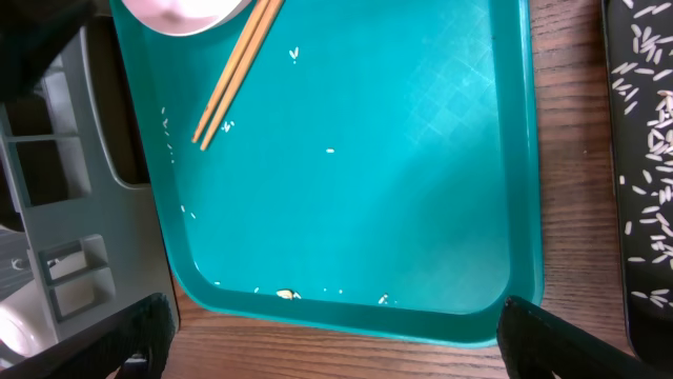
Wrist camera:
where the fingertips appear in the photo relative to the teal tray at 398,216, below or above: below
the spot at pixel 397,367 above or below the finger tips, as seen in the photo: below
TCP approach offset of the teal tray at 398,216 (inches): 5
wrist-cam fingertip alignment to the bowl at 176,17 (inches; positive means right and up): [-5, 3]
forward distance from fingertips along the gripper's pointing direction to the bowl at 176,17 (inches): 8
